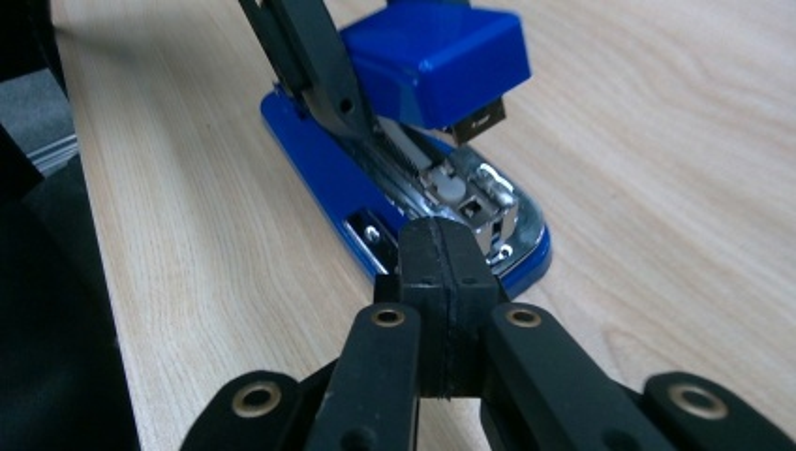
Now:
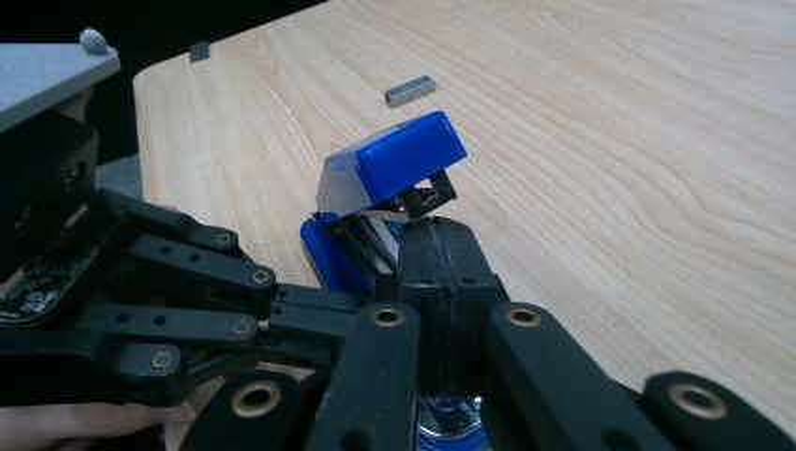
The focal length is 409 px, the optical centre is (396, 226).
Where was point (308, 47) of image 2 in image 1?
out of view
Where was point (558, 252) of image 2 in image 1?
[553, 126]
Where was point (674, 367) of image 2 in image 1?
[675, 234]
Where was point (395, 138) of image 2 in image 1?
moved
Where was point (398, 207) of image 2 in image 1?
moved
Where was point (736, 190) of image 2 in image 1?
[743, 59]
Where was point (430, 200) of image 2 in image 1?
moved
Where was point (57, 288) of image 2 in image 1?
out of view
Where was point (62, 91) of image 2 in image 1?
out of view
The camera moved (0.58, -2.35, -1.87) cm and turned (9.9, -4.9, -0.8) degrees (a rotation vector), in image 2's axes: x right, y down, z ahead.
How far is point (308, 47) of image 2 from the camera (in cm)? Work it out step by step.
Match in image 1: out of view, so can't triangulate
Depth by eye: about 39.7 cm
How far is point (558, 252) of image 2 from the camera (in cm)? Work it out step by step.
Match in image 1: (553, 126)
Lens distortion: small
With the camera's turn undone = (553, 126) rotated by (-9.9, 4.9, 0.8) degrees = (591, 199)
Disparity in y = 199 - 252 = -53 px
Pixels from centre = 199 - 226 = -27 px
Depth = (focal length * move down - pixels from centre * move ahead) / disparity = (409 * (-2.35) - (-27) * (-1.87)) / (-53) = (-961.15 - 50.49) / (-53) = -1011.64 / (-53) = 19.1 cm
